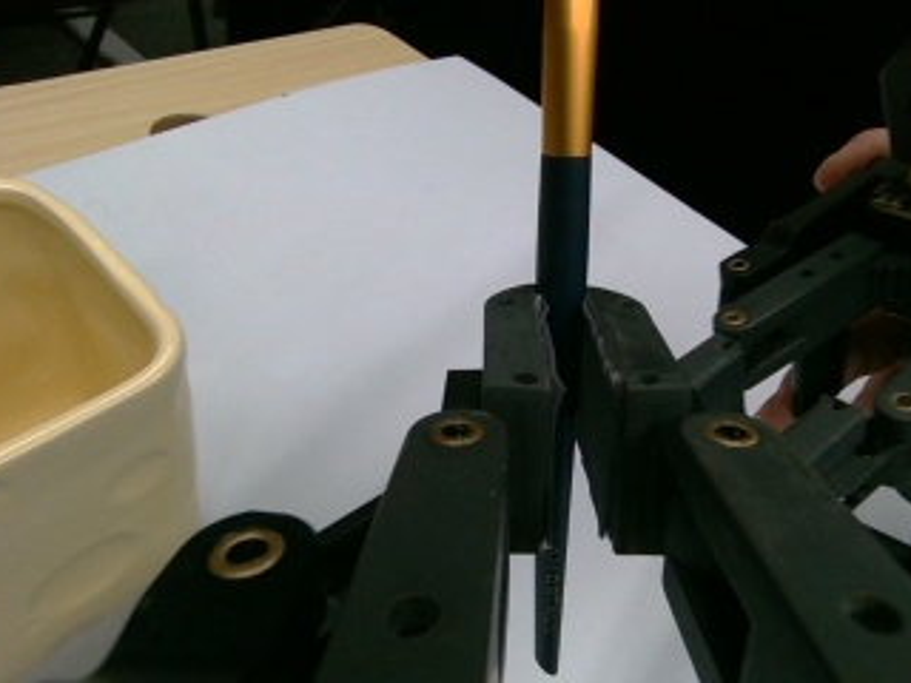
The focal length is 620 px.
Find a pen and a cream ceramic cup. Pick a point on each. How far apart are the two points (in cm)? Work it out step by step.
Pen: at (556, 240), depth ~ 10.1 cm
Cream ceramic cup: at (58, 499), depth ~ 13.3 cm
Difference in the image plane ~ 11.8 cm
Depth difference = 13.3 - 10.1 = 3.2 cm
Distance = sqrt(difference in the image plane**2 + depth difference**2) = sqrt(11.8**2 + 3.2**2) = 12.2 cm
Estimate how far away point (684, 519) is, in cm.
7.9
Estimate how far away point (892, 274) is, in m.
0.153
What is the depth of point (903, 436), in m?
0.113
